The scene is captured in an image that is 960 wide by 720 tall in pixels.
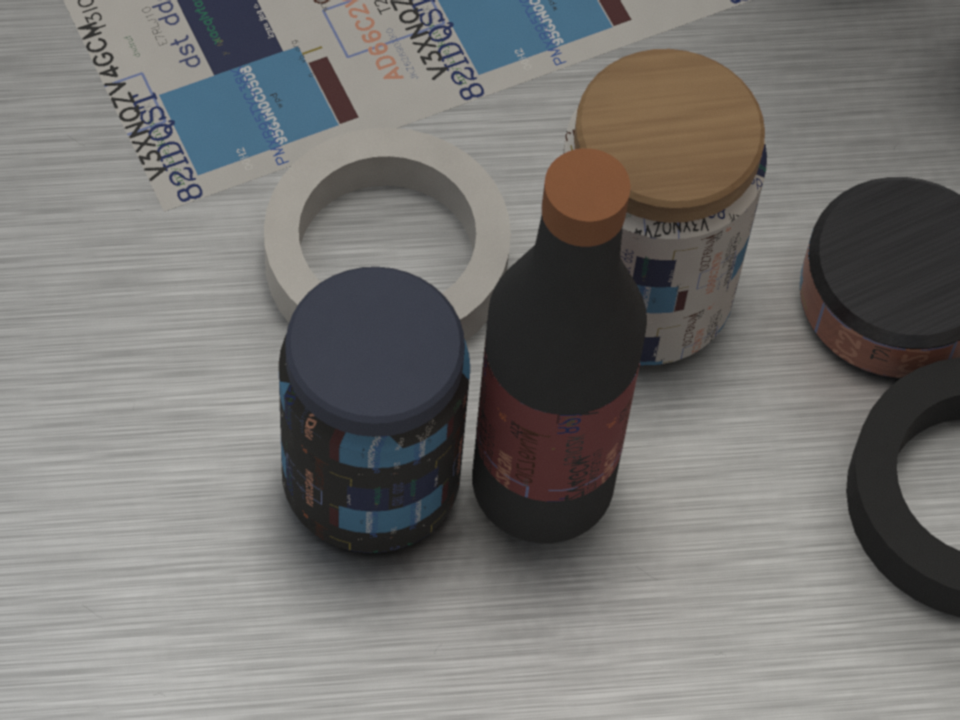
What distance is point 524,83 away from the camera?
1.297m

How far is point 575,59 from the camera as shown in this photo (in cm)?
130.5

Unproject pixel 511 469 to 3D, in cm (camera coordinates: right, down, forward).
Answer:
(1.2, 4.3, 113.9)

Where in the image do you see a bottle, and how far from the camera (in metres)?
(561, 360), 1.059 metres

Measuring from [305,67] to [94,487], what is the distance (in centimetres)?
22.7

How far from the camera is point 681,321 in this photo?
1194 mm

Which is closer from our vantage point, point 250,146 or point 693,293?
point 693,293

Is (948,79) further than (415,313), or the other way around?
(948,79)

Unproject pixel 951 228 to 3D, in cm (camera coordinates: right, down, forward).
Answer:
(20.2, -5.6, 123.0)

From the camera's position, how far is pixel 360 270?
1.111 meters

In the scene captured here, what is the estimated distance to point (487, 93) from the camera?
1.293 m

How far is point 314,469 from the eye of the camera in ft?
3.694

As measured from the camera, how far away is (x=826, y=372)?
1.233 metres

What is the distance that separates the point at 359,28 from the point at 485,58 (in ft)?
0.194

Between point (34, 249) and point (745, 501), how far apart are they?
32.5cm

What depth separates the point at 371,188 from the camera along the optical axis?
126.7cm

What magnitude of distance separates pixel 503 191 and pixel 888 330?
184 mm

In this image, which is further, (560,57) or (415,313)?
(560,57)
